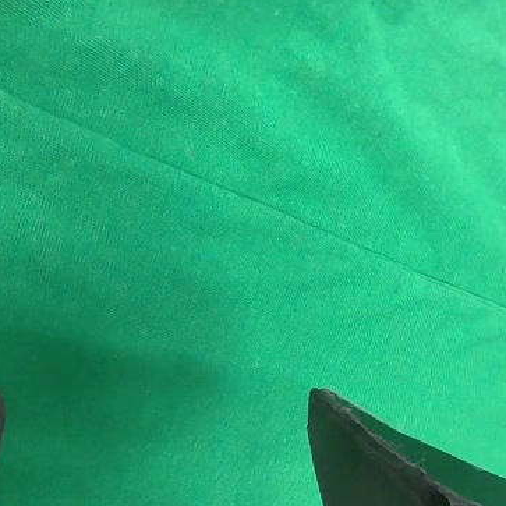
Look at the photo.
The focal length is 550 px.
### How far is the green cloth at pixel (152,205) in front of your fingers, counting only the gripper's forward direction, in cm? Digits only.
4.9

